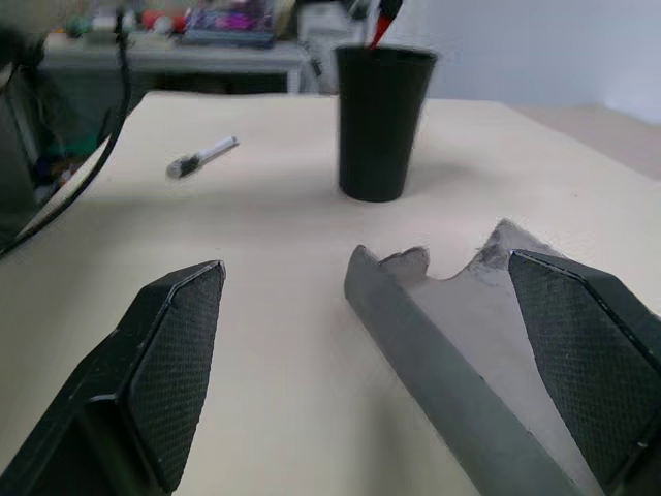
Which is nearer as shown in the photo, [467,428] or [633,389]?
[633,389]

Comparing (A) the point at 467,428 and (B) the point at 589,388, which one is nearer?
(B) the point at 589,388

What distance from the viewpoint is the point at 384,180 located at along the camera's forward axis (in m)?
0.352

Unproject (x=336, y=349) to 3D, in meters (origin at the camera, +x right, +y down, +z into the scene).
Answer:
(0.005, 0.053, 0.215)

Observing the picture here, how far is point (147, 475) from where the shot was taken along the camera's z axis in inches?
2.46

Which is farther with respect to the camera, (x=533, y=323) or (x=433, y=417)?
(x=433, y=417)

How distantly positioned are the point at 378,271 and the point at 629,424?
0.468 ft

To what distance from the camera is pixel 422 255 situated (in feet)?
0.804

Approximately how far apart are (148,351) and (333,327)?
0.567 ft

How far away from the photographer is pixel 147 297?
7.1 cm

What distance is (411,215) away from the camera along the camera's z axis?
34.6 cm

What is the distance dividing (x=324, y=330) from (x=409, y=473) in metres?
0.086

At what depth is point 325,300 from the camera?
247 mm

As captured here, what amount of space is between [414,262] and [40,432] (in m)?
0.214

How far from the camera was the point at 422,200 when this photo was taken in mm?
370

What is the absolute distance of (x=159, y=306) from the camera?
6.9cm

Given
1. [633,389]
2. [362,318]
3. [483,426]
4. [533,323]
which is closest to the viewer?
[633,389]

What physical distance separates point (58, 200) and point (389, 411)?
307mm

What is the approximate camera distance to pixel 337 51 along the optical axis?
318 millimetres

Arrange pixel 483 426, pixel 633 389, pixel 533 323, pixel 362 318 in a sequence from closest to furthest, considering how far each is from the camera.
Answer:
pixel 633 389
pixel 533 323
pixel 483 426
pixel 362 318

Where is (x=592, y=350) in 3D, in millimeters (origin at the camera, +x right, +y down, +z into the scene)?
(46, 18, 69)

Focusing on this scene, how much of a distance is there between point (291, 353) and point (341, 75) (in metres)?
0.215

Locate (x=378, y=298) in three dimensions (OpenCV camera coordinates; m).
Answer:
(0.026, 0.025, 0.203)
